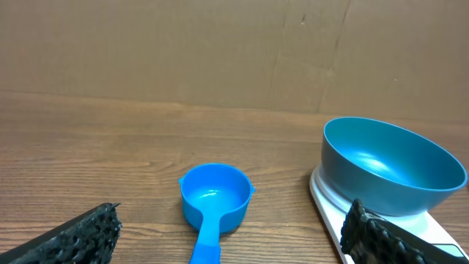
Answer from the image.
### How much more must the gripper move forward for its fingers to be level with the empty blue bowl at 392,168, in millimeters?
237 millimeters

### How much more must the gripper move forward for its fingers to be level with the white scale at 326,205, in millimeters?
172 millimeters

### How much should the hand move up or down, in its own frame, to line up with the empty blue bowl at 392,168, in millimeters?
Down 140 millimeters

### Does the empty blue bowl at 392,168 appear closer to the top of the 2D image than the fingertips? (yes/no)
Yes

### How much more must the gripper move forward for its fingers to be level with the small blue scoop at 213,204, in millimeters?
175 millimeters

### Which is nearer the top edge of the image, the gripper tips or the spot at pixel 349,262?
The gripper tips

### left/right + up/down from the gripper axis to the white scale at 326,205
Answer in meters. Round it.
Right 0.12 meters; down 0.16 meters

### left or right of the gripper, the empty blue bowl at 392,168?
Right

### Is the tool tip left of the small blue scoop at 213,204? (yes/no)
No

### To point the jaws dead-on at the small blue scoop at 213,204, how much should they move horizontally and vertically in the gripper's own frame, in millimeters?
Left 29 millimeters; down 156 millimeters

